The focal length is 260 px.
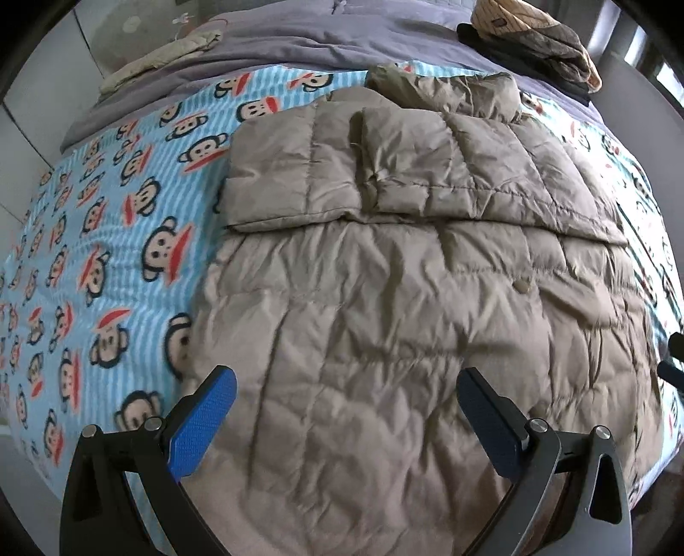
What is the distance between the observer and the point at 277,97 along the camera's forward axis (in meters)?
0.338

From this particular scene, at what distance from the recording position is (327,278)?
0.206 meters

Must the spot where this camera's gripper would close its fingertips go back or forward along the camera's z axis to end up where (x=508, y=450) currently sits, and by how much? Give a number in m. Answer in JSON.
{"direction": "back", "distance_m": 0.072}

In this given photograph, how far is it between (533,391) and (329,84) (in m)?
0.498

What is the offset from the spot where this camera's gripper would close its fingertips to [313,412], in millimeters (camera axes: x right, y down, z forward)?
(-21, 49, 38)

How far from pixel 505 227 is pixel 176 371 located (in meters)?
0.342

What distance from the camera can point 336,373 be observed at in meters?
0.179

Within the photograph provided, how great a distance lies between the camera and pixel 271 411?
170 mm

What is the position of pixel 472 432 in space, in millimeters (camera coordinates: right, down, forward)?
(90, 100, 152)

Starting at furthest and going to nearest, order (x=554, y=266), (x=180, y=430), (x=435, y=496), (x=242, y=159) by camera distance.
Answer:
1. (x=242, y=159)
2. (x=554, y=266)
3. (x=435, y=496)
4. (x=180, y=430)

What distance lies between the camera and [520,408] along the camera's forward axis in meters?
0.152

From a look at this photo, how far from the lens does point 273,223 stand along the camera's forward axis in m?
0.222

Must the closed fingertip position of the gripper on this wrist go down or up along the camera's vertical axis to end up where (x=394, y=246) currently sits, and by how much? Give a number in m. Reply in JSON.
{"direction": "up", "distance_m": 0.071}

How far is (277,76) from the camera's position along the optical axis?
0.351 metres

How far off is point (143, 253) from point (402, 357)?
1.006 ft

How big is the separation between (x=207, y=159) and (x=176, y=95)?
13.71 inches

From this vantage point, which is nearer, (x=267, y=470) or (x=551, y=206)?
(x=267, y=470)

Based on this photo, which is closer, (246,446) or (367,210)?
(246,446)

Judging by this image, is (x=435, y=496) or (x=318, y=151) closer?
(x=435, y=496)

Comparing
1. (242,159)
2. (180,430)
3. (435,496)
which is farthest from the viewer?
(242,159)

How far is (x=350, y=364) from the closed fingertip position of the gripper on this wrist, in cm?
5.3

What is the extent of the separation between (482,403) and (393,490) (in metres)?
0.114

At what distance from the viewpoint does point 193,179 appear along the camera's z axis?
11.18 inches

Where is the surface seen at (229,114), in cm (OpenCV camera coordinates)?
(-18.8, -28.9, 32.9)

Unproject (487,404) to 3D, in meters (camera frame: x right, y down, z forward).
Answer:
(0.050, 0.040, 0.077)

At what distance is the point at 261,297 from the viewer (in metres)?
0.204
